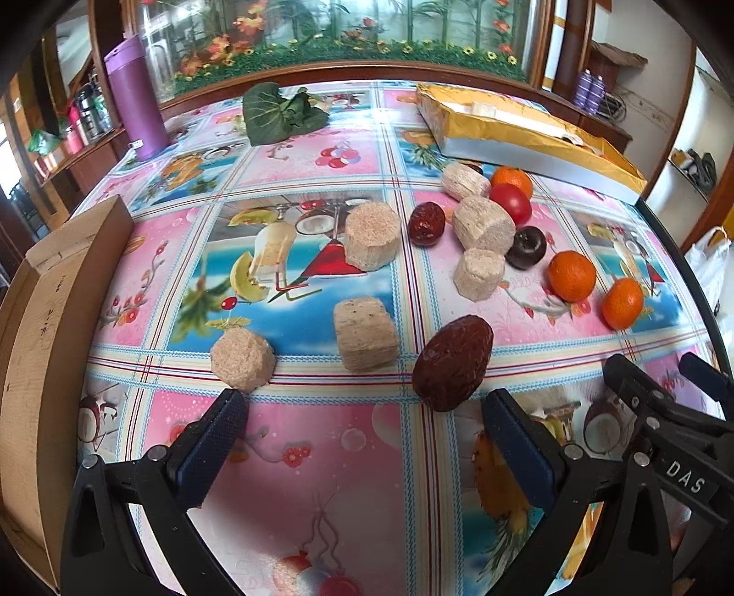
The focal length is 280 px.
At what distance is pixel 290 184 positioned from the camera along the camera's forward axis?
200mm

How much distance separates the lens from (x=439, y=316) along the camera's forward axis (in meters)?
0.135

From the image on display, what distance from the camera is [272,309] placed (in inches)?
5.40

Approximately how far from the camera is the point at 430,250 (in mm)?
159

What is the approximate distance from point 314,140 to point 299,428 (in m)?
0.269

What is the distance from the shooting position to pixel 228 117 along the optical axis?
335mm

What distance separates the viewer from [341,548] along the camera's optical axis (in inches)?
3.03

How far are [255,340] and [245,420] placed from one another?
0.114ft

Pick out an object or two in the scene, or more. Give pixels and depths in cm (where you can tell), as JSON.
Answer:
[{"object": "large wrinkled date", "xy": [452, 362], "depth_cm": 9.8}, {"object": "cardboard box", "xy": [41, 321]}]

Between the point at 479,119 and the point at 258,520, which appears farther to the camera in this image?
the point at 479,119

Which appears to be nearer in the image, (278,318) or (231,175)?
(278,318)

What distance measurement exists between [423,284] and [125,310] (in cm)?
19.0

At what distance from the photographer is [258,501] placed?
8.6 centimetres

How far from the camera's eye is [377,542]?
79 mm

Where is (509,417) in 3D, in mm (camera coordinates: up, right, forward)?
(-38, 51, 85)

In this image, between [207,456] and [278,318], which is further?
[278,318]

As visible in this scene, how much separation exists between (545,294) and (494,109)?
0.300 meters

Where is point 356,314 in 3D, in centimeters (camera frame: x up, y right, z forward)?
(-0.2, -0.4, 10.4)
